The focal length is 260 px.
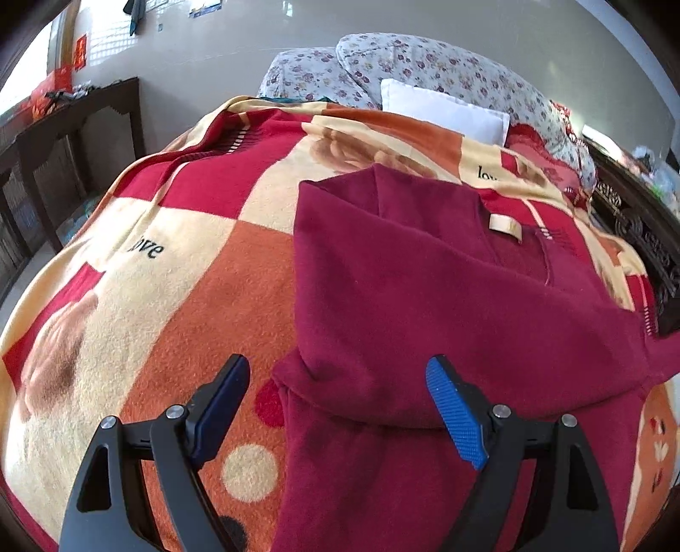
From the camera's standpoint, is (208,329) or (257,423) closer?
(257,423)

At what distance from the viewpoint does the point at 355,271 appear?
16.5 cm

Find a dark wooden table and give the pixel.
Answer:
(64,128)

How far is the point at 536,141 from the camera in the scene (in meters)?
0.603

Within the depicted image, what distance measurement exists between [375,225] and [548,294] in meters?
0.157

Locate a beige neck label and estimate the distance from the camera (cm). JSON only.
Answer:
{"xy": [505, 227], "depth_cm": 22.9}

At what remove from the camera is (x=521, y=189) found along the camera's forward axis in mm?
354

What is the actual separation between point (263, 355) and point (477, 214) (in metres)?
0.218

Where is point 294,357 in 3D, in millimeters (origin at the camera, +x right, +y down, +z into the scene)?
(-26, 42, 147)

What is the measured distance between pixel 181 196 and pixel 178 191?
0.014m

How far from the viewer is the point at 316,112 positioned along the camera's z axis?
362 millimetres

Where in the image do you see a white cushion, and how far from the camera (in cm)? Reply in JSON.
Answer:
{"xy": [446, 108], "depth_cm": 56.5}

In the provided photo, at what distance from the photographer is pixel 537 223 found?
30.5 centimetres

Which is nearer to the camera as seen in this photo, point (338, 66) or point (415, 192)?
point (415, 192)

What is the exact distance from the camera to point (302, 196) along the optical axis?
0.172m

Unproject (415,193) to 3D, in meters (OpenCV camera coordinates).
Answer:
(0.064, -0.077, 0.201)

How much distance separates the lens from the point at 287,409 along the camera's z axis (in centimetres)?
13.4

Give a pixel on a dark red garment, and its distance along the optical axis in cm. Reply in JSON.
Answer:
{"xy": [425, 297], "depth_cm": 16.3}

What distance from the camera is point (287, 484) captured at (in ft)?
0.351

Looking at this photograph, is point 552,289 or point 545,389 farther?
point 552,289

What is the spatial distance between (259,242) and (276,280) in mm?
37
